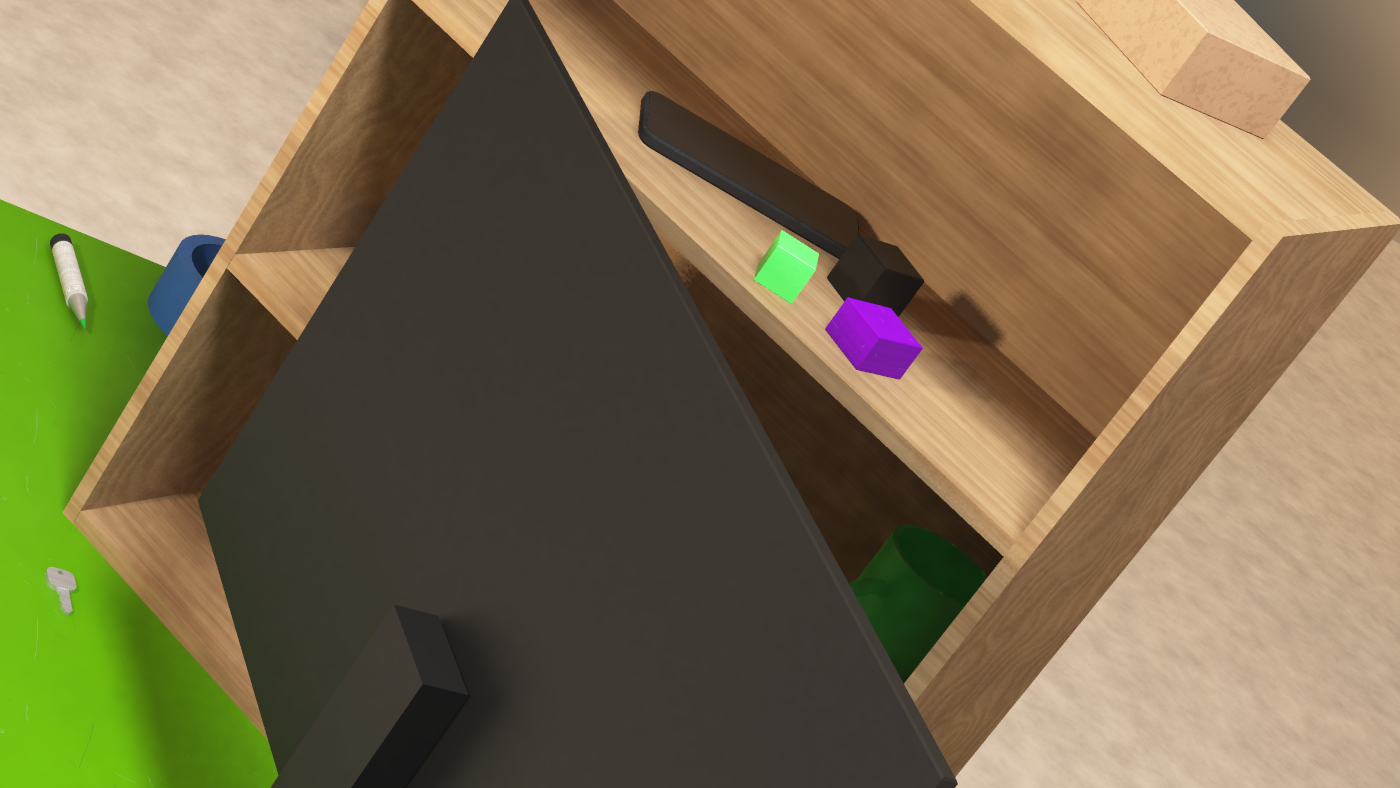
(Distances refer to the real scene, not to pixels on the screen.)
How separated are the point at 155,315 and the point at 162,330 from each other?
1.3 cm

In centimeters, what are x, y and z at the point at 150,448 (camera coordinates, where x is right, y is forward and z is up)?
(-34.2, 171.2, -3.4)

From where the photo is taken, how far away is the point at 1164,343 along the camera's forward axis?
154.4 centimetres

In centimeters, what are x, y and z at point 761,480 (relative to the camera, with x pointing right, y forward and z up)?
(2.5, 112.9, -3.6)

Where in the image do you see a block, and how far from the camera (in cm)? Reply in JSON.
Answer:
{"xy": [786, 267], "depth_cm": 146.0}

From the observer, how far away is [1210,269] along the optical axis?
1.53 metres

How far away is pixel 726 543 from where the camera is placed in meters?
1.14

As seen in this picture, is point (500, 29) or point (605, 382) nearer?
point (605, 382)

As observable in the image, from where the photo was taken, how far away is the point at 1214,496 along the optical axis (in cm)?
491.6

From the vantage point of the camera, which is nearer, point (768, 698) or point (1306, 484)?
point (768, 698)

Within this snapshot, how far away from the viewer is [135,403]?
167.2 cm

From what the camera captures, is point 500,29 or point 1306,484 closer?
point 500,29

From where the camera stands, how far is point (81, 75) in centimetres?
370.7

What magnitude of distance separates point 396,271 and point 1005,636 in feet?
1.24

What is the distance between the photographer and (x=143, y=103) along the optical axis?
374.5 centimetres

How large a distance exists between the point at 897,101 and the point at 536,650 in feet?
1.70

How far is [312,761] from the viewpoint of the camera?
1310 millimetres

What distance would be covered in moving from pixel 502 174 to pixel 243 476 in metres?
0.26

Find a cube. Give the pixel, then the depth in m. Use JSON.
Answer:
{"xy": [875, 274], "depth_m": 1.501}
